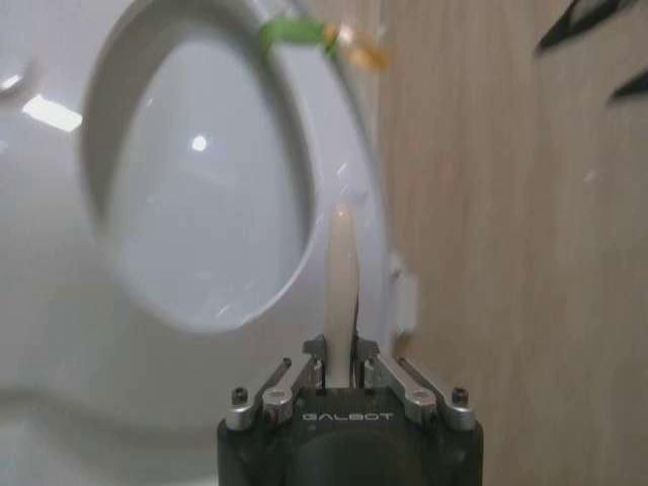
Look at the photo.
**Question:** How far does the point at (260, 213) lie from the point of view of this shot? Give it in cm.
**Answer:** 38.4

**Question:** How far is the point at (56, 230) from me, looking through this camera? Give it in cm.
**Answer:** 22.6

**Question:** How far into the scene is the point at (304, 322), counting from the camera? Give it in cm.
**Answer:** 32.0

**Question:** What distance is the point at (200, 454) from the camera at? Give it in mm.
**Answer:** 303

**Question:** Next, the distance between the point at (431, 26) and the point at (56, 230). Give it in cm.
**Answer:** 79.5

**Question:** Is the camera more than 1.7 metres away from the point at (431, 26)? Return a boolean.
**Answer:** False

